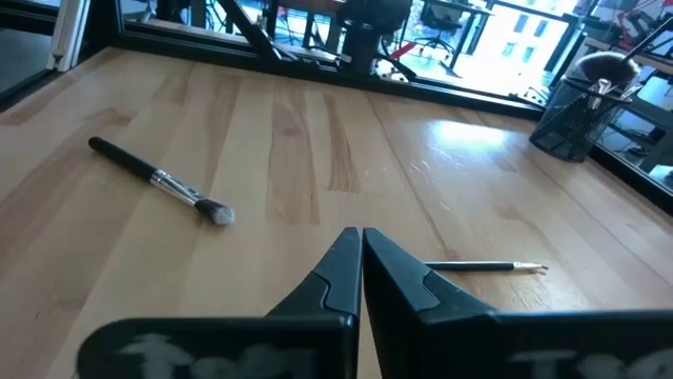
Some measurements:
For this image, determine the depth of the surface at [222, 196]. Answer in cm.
Maybe 26.8 centimeters.

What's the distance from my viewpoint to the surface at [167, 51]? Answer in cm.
Around 47.6 centimeters.

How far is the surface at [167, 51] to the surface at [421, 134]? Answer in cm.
roughly 36.9 centimeters

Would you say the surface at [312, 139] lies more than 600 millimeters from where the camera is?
nope

